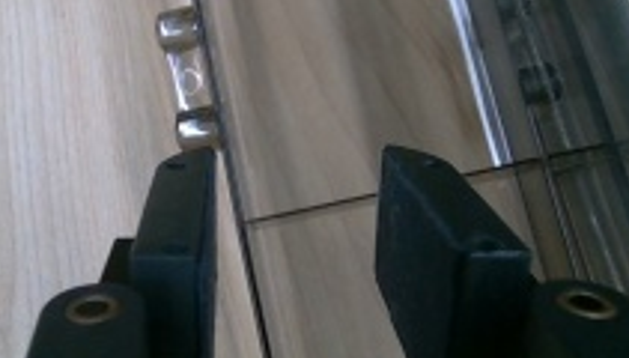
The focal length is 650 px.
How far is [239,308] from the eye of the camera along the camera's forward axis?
180mm

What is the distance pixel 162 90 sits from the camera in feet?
0.614

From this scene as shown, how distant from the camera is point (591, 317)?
0.071m

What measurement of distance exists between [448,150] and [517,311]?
122mm

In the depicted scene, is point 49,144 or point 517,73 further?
point 517,73

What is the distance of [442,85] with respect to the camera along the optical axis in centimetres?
19.9

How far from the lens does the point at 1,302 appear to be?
6.74 inches

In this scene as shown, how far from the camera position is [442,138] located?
196 millimetres

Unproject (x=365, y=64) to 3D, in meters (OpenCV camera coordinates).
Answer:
(0.015, -0.035, 0.197)

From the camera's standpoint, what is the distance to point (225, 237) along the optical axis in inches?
7.20

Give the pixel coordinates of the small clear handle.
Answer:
(186, 73)

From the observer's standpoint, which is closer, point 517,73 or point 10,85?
point 10,85

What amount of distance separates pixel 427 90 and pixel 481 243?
0.416 ft

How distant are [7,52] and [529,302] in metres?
0.165

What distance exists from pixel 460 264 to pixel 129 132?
0.429 ft

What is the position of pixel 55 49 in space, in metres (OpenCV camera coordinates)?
(-0.077, -0.039, 0.184)

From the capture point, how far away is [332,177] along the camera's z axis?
0.623 feet
